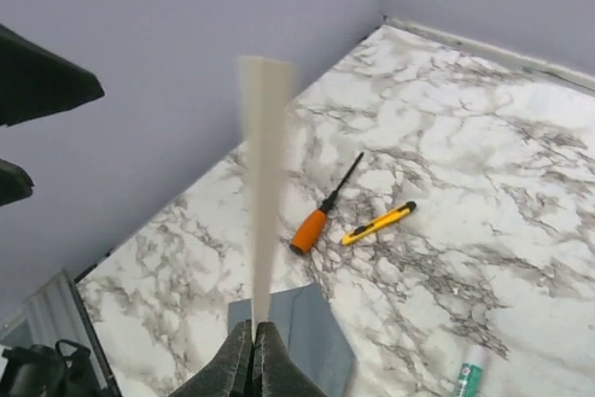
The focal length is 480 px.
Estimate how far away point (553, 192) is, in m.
0.536
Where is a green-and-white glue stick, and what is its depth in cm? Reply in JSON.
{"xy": [465, 392], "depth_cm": 44.9}
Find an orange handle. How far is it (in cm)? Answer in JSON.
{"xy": [307, 235], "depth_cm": 62.3}
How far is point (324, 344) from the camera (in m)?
0.545
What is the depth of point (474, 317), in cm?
49.8
